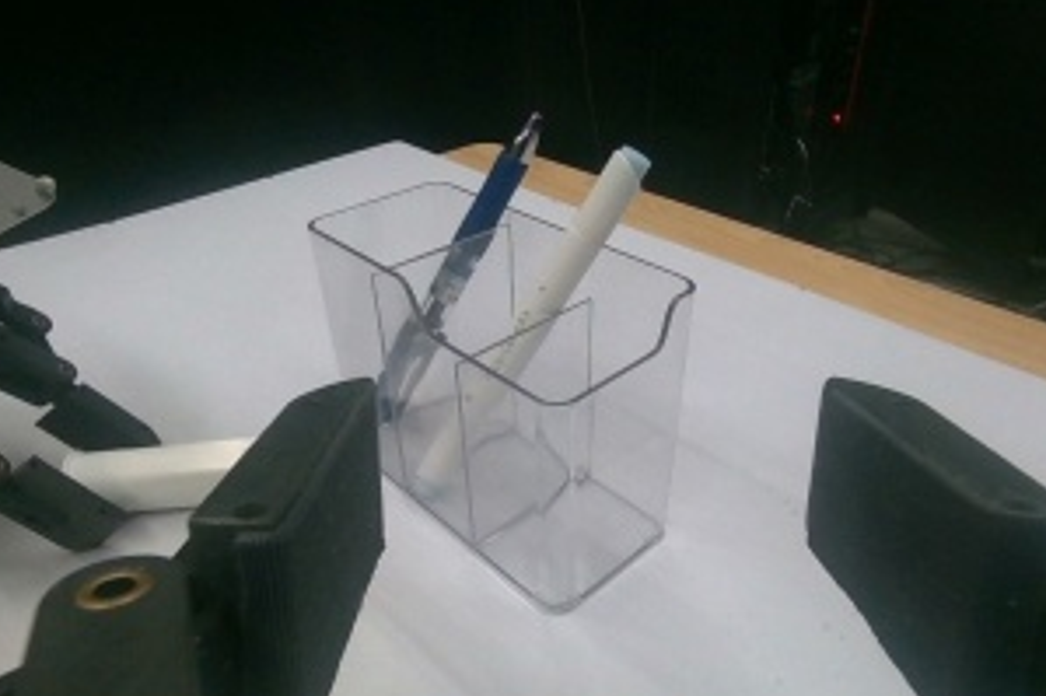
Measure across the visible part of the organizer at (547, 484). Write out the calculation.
True span ≈ 13.0 cm
Opposite edges: (335, 332), (670, 464)
Span in the image = sqrt((670 - 335)^2 + (464 - 332)^2) = 360 px
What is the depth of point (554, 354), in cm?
26.0
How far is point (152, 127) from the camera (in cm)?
83.3
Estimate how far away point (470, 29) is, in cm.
124.2
